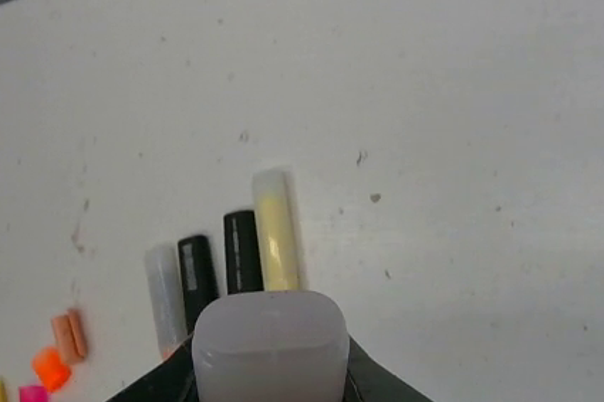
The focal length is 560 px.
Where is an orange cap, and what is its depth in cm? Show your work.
Position in the image: (53, 372)
Endpoints: (39, 351), (62, 385)
Size in pixels = sqrt((62 - 39)**2 + (385 - 351)**2) = 41 px
Physical size ~ 3.5 cm
Depth = focal length * physical size / size in pixels = 560 * 3.5 / 41 = 47.8 cm
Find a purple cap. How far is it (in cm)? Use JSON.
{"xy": [33, 397], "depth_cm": 47.5}
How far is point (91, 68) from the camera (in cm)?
47.6
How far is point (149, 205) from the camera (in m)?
0.434
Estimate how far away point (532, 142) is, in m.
0.301
